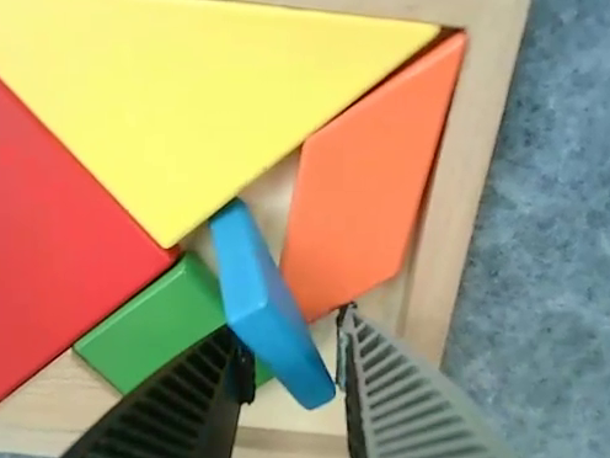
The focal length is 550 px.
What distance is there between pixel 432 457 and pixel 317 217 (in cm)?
5.1

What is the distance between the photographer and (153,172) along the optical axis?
11.2 cm

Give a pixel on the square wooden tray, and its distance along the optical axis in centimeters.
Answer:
[461, 198], 11.5 centimeters

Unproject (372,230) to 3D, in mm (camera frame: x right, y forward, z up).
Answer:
(14, 116, 0)

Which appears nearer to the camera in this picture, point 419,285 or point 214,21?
point 214,21

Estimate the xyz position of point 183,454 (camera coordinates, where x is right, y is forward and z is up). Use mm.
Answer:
(-19, 87, -36)

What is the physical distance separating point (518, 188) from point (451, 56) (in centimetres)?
3.6

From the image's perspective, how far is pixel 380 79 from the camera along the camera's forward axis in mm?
105

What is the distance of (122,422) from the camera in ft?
0.292

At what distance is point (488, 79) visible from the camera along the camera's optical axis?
0.347 ft

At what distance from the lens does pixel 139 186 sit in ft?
0.370

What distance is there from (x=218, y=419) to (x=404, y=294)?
51mm

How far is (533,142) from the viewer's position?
119 millimetres

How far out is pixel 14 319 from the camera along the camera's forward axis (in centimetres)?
12.5

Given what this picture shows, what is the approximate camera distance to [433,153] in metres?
0.110

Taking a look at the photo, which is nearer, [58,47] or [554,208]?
[58,47]

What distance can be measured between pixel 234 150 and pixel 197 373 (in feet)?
0.143
